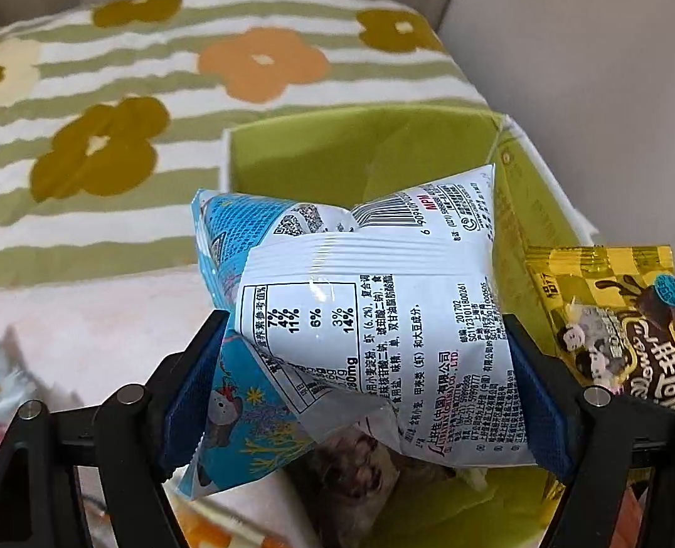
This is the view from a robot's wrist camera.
For the spot at (294, 267) versus the spot at (64, 342), the deeper object is the spot at (64, 342).
Comparing how far the spot at (525, 436) and the spot at (342, 23) are from the camera, the farther is the spot at (342, 23).
The direct distance between the spot at (257, 399) and the spot at (342, 23) works out to 41 inches.
